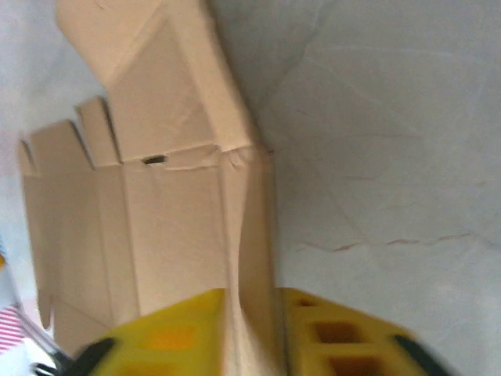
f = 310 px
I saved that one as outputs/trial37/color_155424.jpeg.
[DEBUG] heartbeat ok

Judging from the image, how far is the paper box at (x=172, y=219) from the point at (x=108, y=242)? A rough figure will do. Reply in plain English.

That's roughly 10 centimeters.

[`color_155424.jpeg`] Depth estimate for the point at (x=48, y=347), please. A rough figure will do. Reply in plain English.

Roughly 53 centimeters from the viewpoint.

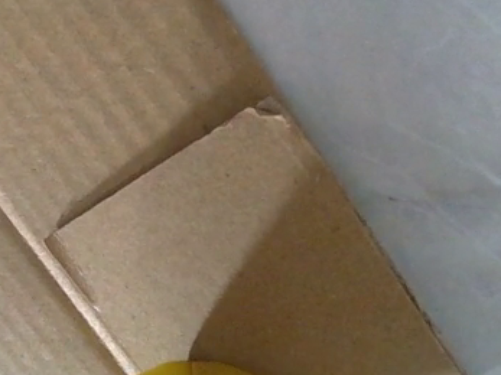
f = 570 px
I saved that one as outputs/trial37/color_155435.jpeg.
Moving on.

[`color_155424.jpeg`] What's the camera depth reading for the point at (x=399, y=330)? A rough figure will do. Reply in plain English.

6 centimeters or so.

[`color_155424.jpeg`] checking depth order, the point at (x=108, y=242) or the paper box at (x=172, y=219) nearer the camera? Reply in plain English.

That would be the paper box at (x=172, y=219).

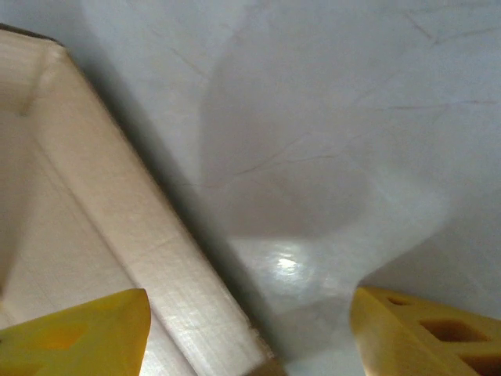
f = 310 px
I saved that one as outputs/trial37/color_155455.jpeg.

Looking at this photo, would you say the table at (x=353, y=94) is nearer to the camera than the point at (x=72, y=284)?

yes

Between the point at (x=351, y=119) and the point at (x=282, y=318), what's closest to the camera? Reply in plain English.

The point at (x=351, y=119) is nearer.

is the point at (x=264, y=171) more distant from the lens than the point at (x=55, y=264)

no

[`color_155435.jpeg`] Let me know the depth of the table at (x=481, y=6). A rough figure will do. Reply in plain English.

It's 7 centimeters away.

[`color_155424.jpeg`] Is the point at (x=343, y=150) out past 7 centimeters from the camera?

yes

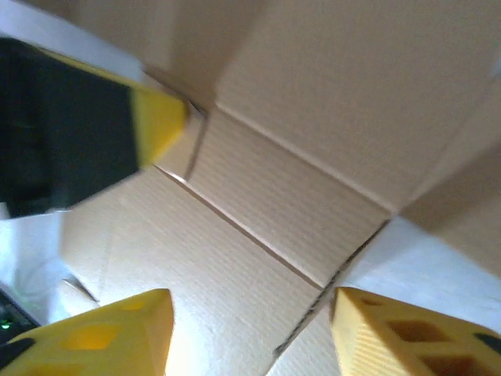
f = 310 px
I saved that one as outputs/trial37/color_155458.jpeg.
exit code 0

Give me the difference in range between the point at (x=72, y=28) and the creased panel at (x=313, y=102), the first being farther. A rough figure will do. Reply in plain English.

Depth difference is 7 centimeters.

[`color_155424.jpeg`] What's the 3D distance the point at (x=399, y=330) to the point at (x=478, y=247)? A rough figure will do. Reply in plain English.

It's about 6 centimeters.

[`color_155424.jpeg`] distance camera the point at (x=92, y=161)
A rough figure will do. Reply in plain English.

That's 25 centimeters.

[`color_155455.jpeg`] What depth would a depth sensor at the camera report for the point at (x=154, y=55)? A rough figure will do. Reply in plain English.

It's roughly 9 centimeters from the lens.

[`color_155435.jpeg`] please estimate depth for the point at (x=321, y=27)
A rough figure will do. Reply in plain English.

About 7 centimeters.

